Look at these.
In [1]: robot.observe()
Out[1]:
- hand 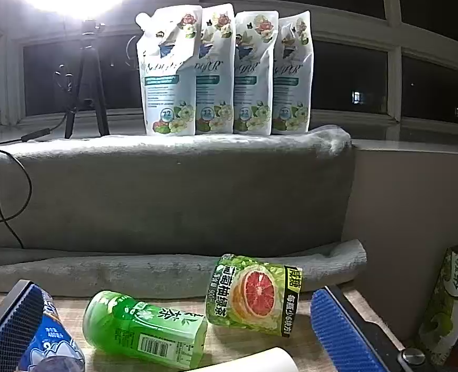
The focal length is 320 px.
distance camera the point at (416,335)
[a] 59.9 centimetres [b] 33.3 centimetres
[a] 59.9 centimetres
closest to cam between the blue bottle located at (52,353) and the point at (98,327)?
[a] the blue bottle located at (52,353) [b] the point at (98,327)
[a] the blue bottle located at (52,353)
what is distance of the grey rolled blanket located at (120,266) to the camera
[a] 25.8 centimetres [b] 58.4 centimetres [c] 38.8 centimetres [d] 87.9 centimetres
[c] 38.8 centimetres
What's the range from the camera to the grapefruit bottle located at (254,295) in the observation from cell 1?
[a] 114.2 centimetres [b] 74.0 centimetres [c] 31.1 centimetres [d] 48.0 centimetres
[c] 31.1 centimetres
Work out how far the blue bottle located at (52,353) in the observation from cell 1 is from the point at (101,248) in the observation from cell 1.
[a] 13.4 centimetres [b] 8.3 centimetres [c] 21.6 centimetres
[c] 21.6 centimetres
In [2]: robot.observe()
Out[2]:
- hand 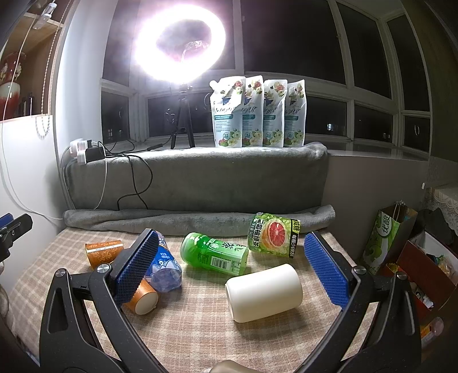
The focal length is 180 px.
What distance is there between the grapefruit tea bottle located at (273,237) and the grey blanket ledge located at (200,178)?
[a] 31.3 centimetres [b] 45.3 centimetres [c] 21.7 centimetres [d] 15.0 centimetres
[c] 21.7 centimetres
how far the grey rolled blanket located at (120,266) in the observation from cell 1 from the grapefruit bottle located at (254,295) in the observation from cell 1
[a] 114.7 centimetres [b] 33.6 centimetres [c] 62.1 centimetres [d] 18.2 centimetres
[d] 18.2 centimetres
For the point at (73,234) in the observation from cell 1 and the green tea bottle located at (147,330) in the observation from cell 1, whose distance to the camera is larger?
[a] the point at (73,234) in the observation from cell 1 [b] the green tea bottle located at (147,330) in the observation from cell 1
[a] the point at (73,234) in the observation from cell 1
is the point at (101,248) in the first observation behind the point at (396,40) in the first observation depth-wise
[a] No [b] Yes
[a] No
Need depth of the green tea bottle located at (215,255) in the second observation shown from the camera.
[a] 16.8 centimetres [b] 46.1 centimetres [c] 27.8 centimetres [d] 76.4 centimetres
[c] 27.8 centimetres
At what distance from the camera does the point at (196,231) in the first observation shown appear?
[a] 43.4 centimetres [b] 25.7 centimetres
[a] 43.4 centimetres
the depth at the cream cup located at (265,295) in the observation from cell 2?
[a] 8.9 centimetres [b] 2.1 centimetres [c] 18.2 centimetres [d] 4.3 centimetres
[c] 18.2 centimetres
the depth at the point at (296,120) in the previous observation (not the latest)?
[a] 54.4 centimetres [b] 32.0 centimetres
[a] 54.4 centimetres
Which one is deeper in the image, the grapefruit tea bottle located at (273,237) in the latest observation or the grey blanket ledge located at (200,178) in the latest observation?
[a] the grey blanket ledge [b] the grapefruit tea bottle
[a] the grey blanket ledge
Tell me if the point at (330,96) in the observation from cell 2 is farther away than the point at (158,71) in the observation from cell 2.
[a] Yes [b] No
[a] Yes
